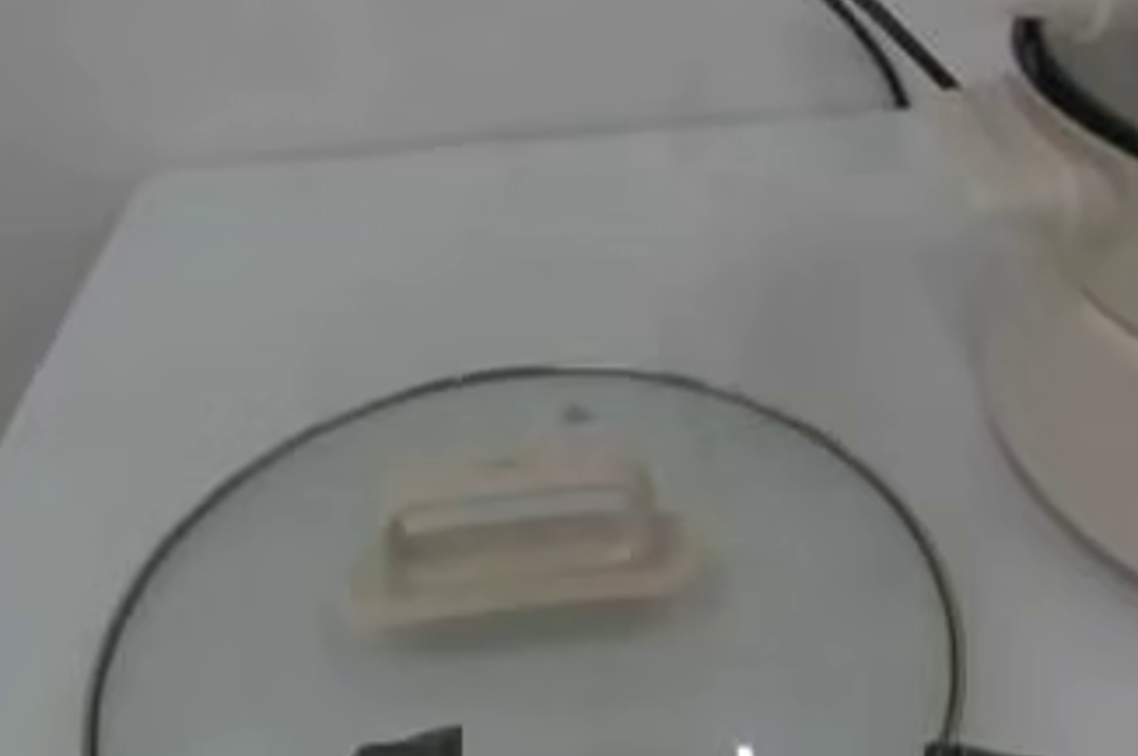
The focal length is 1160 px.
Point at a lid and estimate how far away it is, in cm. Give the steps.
Pixel: (579, 561)
Edges: (95, 682), (944, 585)
Span in pixels = sqrt((944 - 95)^2 + (682 - 585)^2) = 855 px
Actual span: about 27.4 cm
Depth = focal length * actual span / span in pixels = 1160 * 27.4 / 855 = 37.2 cm
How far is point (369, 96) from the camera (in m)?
0.628
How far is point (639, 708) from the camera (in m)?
0.342
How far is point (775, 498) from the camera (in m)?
0.417
